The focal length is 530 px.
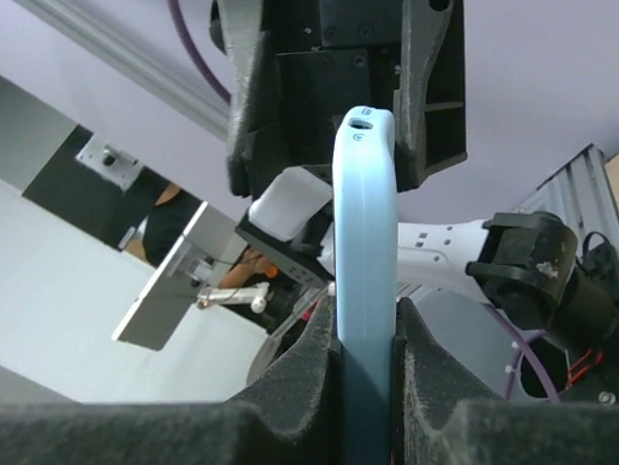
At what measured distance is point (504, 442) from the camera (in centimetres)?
3.2

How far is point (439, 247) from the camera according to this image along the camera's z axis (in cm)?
47.8

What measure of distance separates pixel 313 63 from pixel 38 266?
2.95 m

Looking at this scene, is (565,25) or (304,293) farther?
(304,293)

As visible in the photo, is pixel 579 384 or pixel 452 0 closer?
pixel 452 0

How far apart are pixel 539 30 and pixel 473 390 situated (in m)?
0.62

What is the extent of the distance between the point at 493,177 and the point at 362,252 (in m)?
0.70

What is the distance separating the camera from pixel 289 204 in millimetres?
492

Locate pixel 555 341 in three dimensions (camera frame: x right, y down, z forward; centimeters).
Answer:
(23.1, 10.2, 47.1)

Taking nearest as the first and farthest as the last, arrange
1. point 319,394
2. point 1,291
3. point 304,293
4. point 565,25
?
point 319,394 < point 565,25 < point 304,293 < point 1,291

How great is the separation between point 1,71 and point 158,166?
1.064ft

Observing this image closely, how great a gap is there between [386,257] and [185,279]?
4.168 feet

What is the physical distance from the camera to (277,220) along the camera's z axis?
524 mm

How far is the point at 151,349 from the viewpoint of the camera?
1352mm

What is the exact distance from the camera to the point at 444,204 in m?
0.80

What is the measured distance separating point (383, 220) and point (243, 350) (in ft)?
10.04

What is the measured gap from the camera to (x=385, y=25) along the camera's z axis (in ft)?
0.74

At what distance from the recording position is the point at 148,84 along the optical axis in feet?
2.51

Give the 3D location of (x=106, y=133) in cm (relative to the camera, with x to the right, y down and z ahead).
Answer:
(-39.3, -19.3, 110.2)

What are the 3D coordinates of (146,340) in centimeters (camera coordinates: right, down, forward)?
(-38.8, 26.1, 132.9)

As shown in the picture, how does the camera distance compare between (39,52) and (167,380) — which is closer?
(39,52)

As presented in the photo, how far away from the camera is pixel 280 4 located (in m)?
0.23

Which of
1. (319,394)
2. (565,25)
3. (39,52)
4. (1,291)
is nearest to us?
(319,394)
